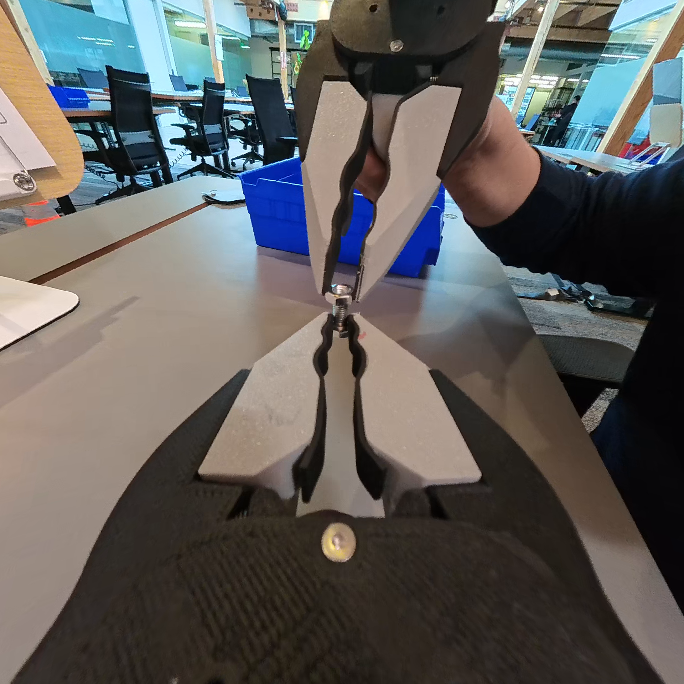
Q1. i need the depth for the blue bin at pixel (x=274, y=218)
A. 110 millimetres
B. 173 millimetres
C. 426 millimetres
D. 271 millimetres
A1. C

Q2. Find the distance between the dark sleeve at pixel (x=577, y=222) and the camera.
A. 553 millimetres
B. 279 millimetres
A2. B

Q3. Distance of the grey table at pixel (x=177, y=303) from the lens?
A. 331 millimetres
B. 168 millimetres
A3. A

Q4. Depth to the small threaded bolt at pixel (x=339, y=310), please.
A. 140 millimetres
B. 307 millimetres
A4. A

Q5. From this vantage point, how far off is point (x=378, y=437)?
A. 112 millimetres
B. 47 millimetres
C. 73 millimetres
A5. C

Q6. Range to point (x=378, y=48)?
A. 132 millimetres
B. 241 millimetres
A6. A

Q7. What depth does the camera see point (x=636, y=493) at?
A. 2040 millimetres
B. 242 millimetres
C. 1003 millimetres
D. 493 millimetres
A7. B

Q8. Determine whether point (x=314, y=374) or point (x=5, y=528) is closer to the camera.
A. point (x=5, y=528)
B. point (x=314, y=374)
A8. B

